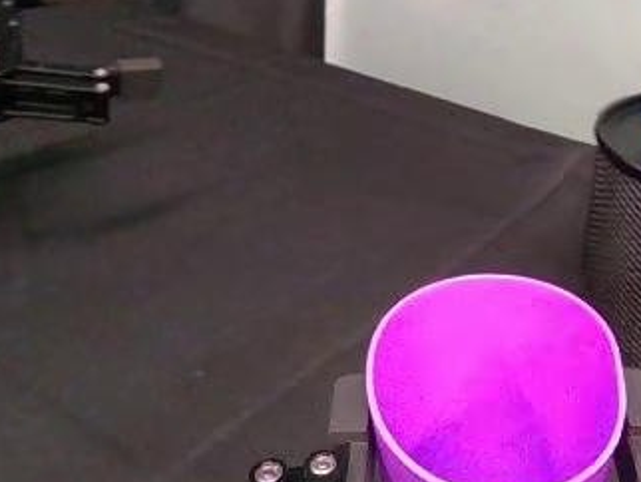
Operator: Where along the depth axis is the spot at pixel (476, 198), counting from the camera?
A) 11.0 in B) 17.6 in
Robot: B
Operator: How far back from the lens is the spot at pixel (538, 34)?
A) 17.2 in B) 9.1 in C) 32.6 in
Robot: C
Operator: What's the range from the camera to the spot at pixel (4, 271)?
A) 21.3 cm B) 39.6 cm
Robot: B
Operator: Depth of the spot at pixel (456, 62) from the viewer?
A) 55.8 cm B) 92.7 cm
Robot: B
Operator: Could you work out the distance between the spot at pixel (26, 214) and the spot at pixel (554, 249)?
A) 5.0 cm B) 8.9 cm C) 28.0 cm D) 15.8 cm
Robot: C
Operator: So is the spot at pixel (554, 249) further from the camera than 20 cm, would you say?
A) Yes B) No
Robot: A
